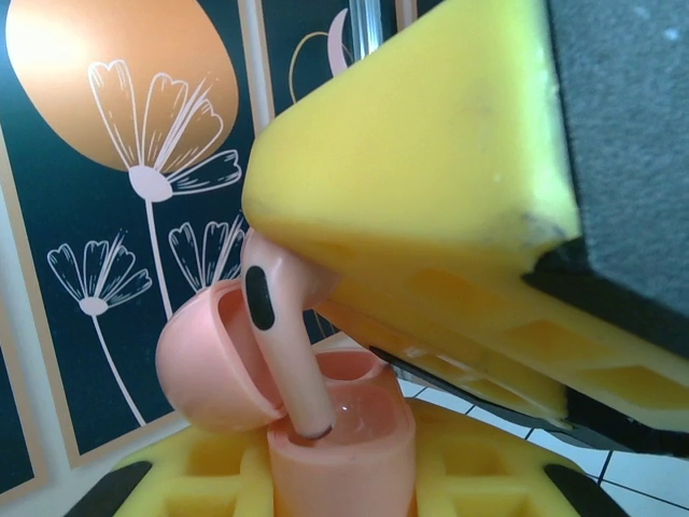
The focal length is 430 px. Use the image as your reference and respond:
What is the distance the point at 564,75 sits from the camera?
37 millimetres

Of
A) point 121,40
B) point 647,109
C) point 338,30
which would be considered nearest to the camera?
point 647,109

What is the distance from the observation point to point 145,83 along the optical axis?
0.519 m

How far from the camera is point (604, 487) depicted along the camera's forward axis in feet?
1.646

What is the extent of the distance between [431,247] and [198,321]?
4.3cm

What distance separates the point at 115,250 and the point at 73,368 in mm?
140

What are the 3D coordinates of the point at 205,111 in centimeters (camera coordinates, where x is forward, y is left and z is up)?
(57.8, 18.7, 20.4)

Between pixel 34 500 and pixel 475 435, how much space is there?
1.840 ft

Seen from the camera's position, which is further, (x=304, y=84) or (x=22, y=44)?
(x=304, y=84)

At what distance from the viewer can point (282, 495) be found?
6.3cm

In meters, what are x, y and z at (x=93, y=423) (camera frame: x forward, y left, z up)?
(0.490, 0.290, -0.189)

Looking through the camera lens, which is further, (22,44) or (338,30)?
(338,30)

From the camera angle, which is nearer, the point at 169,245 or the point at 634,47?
the point at 634,47

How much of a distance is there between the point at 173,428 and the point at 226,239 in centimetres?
26.4

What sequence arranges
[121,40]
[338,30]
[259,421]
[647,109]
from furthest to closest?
[338,30] > [121,40] > [259,421] > [647,109]

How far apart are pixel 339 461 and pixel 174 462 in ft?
0.101

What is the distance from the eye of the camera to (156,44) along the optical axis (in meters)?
0.526

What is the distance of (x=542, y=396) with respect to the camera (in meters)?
0.074

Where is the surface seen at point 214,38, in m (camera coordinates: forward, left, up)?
(0.583, 0.176, 0.307)

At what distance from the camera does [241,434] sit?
0.076 metres

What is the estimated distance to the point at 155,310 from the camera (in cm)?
54.0

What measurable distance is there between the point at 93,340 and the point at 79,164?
0.658 ft

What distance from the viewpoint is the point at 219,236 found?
0.603 meters
